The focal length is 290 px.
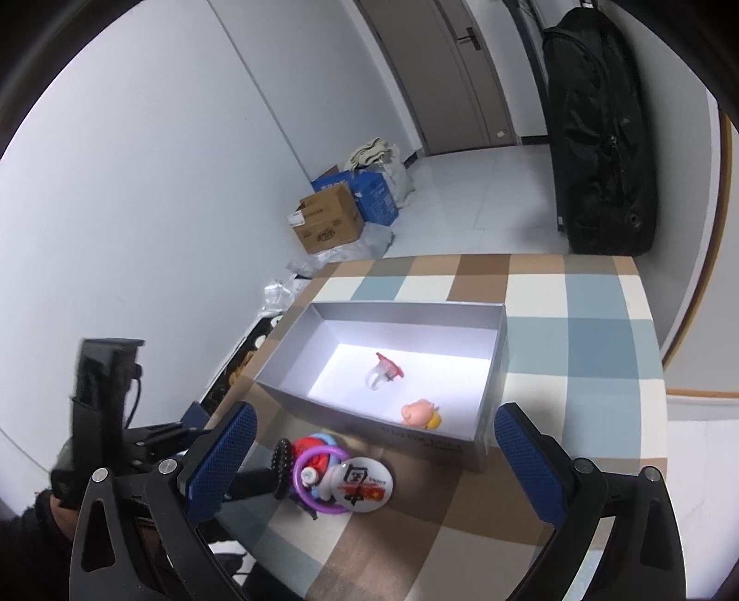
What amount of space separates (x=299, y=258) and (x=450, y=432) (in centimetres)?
117.7

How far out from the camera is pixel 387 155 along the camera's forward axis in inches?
53.32

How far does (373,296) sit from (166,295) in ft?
2.853

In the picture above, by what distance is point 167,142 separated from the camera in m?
0.677

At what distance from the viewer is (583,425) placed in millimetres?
150

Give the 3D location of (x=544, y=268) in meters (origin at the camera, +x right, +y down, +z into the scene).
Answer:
(0.181, -0.057, 0.268)

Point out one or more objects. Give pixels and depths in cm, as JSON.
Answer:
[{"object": "open grey cardboard box", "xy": [492, 370], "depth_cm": 15.0}, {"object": "checked tabletop", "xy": [578, 324], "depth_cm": 20.6}]

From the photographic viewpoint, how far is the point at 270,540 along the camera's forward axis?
0.169 metres

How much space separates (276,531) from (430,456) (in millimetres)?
144

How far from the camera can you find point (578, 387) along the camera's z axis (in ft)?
0.557

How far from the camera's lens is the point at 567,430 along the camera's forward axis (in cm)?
15.3

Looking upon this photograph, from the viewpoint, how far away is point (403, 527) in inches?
6.04

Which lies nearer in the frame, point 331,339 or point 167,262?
point 331,339

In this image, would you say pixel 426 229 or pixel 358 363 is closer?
pixel 358 363

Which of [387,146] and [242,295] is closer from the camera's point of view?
[242,295]

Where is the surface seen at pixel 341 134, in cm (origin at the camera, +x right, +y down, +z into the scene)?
(-21.9, -113.2, 145.5)

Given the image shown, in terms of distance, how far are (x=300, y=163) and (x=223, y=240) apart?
1.938ft

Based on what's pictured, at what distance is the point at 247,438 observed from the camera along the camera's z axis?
0.299ft
